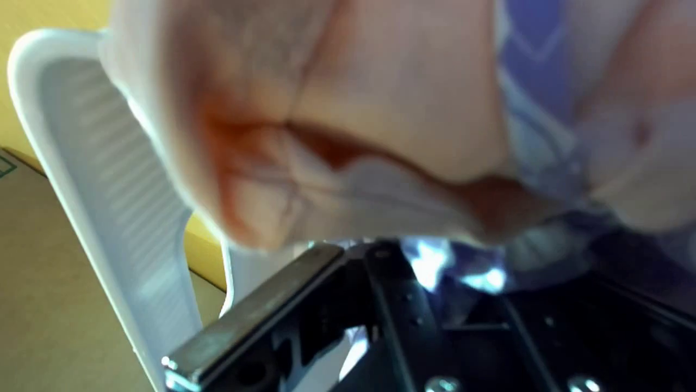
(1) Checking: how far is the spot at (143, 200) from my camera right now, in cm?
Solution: 15.2 centimetres.
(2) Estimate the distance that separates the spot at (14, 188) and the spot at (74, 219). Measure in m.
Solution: 0.355 metres.
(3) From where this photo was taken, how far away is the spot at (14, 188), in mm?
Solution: 392 millimetres.
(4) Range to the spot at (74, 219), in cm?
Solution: 12.9 centimetres.
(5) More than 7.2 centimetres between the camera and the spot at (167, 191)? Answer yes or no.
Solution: Yes.
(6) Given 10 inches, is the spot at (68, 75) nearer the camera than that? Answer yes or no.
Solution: Yes.
